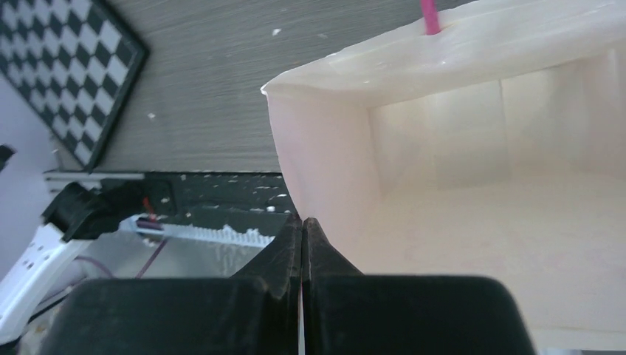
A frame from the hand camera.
how far away is the spot at pixel (x=256, y=76) from the spot at pixel (x=149, y=26)
Report lengths in millimeters. Digits only.
200

If I'm looking through this camera, how far away is the spot at pixel (x=189, y=320) (millimeters)? Digits only.
31

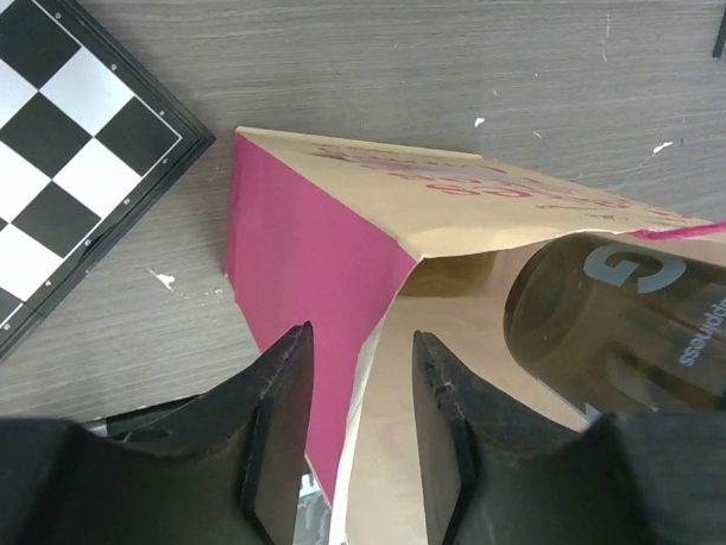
how far away is the spot at pixel (x=333, y=399) from the spot at pixel (x=467, y=11)
Report lengths in millimeters. Digits only.
351

If I'm looking through this camera, how far away is the spot at pixel (x=467, y=11) (millimeters)? Digits only.
398

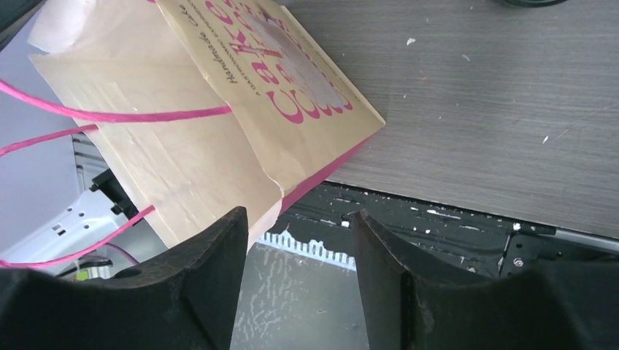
how far away is the spot at pixel (x=524, y=178) from the spot at pixel (x=547, y=332)
Report lengths in millimeters. Digits only.
396

If I'm looking through this camera, how far away is the spot at pixel (x=501, y=31) (millimeters)? Digits only.
334

